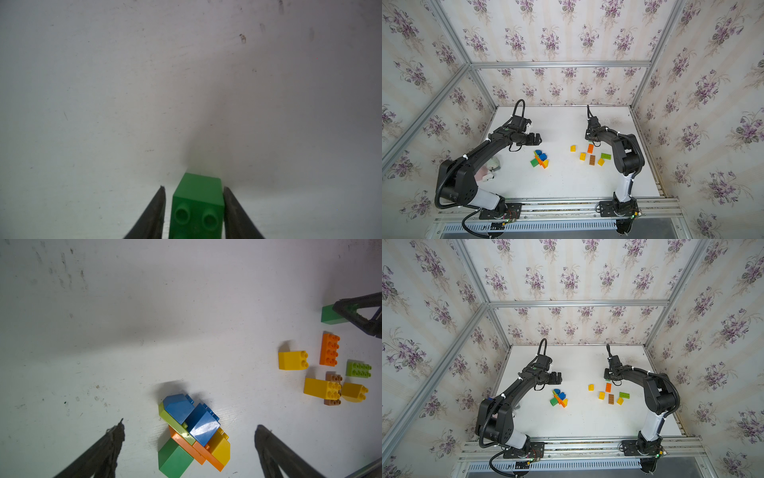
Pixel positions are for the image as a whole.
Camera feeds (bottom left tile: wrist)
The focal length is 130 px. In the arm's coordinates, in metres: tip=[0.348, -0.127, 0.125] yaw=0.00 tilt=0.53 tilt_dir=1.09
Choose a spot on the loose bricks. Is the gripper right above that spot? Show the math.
Loose bricks: at (329, 349)
Going straight down, the gripper lands at: (169, 391)
Gap right in the image ≈ 0.341 m
Gap up in the image ≈ 0.063 m
Image right, in the arm's axes = (cos(yaw), sin(yaw)) = (cos(0.00), sin(0.00)) = (1.000, 0.000)
Image up, in the arm's axes = (-sin(yaw), cos(yaw)) = (0.000, 1.000)
Move = gap right × image right + gap up × image up = 0.341 × (1.000, 0.000) + 0.063 × (0.000, 1.000) = (0.341, 0.063) m
New position = tip + move = (0.348, -0.127) + (0.341, 0.063) = (0.689, -0.064) m
Distance to move = √(0.341² + 0.063²) = 0.347 m
Lined up (within 0.02 m)? 0.347 ≥ 0.02, so no
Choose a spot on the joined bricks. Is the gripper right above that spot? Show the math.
Joined bricks: at (192, 431)
Going straight down, the gripper lands at: (169, 391)
Gap right in the image ≈ 0.029 m
Gap up in the image ≈ -0.047 m
Image right, in the arm's axes = (cos(yaw), sin(yaw)) = (cos(0.00), sin(0.00)) = (1.000, 0.000)
Image up, in the arm's axes = (-sin(yaw), cos(yaw)) = (0.000, 1.000)
Move = gap right × image right + gap up × image up = 0.029 × (1.000, 0.000) + (-0.047) × (0.000, 1.000) = (0.029, -0.047) m
New position = tip + move = (0.348, -0.127) + (0.029, -0.047) = (0.377, -0.174) m
Distance to move = √(0.029² + (-0.047)²) = 0.055 m
Lined up (within 0.02 m)? 0.055 ≥ 0.02, so no
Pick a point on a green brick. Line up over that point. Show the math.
Green brick: at (329, 316)
Going straight down, the gripper lands at: (169, 391)
Gap right in the image ≈ 0.329 m
Gap up in the image ≈ 0.127 m
Image right, in the arm's axes = (cos(yaw), sin(yaw)) = (cos(0.00), sin(0.00)) = (1.000, 0.000)
Image up, in the arm's axes = (-sin(yaw), cos(yaw)) = (0.000, 1.000)
Move = gap right × image right + gap up × image up = 0.329 × (1.000, 0.000) + 0.127 × (0.000, 1.000) = (0.329, 0.127) m
New position = tip + move = (0.348, -0.127) + (0.329, 0.127) = (0.677, 0.000) m
Distance to move = √(0.329² + 0.127²) = 0.353 m
Lined up before moving (within 0.02 m)? 0.353 ≥ 0.02, so no
